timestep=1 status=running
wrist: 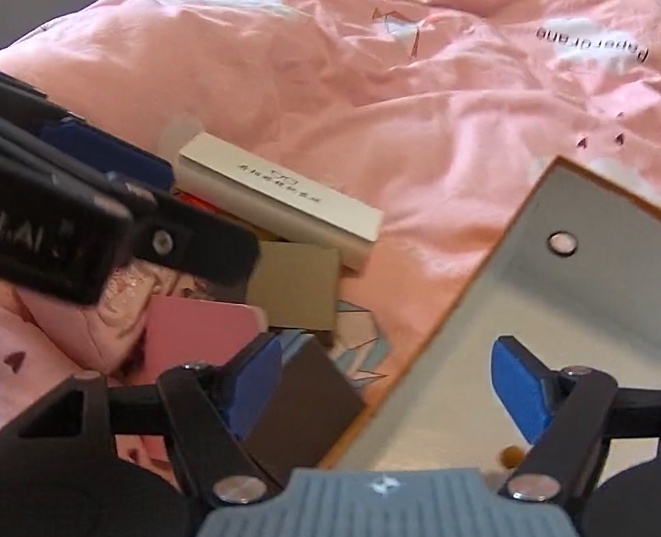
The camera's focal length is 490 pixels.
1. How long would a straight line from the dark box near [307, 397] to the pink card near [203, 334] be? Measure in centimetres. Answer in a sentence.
As the crow flies, the dark box near [307, 397] to the pink card near [203, 334] is 7.1 centimetres.
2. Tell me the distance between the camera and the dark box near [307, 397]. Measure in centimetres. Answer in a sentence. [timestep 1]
The depth of the dark box near [307, 397] is 27.6 centimetres.
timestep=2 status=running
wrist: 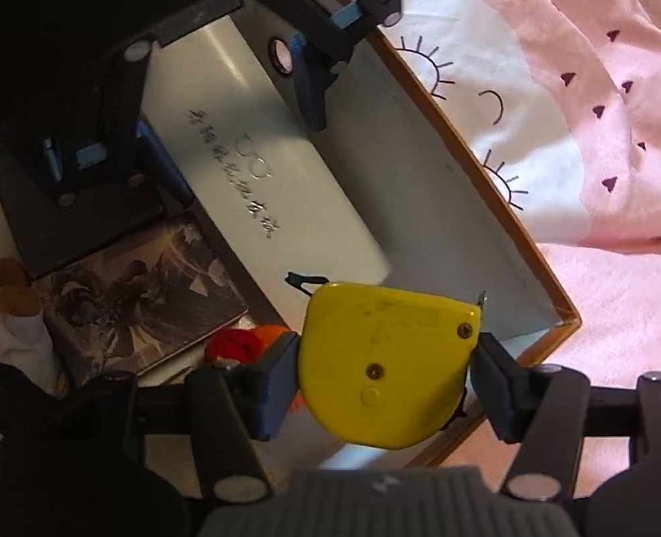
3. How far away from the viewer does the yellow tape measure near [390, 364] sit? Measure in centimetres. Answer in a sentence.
The estimated depth of the yellow tape measure near [390, 364] from the camera is 13.6 centimetres.
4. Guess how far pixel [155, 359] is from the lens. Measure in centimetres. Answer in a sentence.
The camera is separated from pixel [155, 359] by 20.7 centimetres.
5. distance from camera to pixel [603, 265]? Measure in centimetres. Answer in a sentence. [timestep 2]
Seen from the camera, pixel [603, 265] lies at a depth of 28.1 centimetres.
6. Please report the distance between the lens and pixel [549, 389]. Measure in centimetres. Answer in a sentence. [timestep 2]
The range from the camera to pixel [549, 389] is 9.0 centimetres.
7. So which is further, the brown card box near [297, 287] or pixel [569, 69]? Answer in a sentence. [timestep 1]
Of the brown card box near [297, 287] and pixel [569, 69], the more distant from the viewpoint is pixel [569, 69].
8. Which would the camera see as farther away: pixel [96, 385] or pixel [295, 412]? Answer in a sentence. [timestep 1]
Of pixel [96, 385] and pixel [295, 412], the more distant from the viewpoint is pixel [295, 412].
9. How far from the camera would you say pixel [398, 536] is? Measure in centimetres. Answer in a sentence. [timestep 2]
Pixel [398, 536] sits 4.8 centimetres from the camera.
